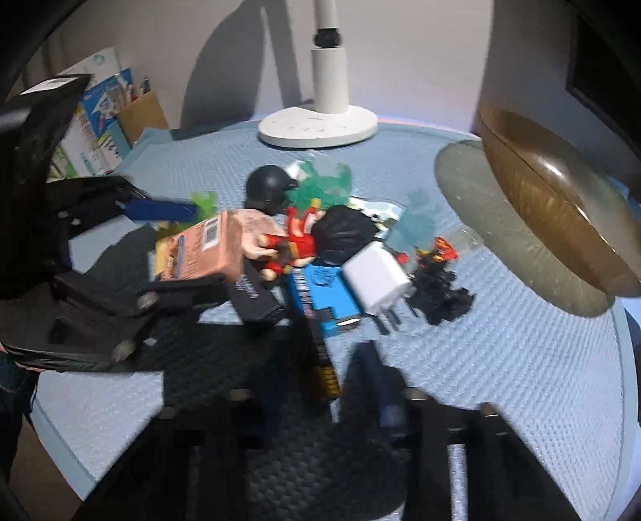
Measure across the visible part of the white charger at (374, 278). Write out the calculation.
Physical size: about 2.7 cm
Edges: (354, 294), (398, 262)
Size in pixels = sqrt((398 - 354)^2 + (294 - 262)^2) = 54 px
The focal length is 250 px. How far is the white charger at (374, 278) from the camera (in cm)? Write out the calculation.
Depth = focal length * physical size / size in pixels = 250 * 2.7 / 54 = 12.5 cm
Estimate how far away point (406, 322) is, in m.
0.14
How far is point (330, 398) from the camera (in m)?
0.10
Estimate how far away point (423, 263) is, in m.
0.12
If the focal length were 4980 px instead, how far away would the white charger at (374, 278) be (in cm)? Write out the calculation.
Depth = focal length * physical size / size in pixels = 4980 * 2.7 / 54 = 249.0 cm
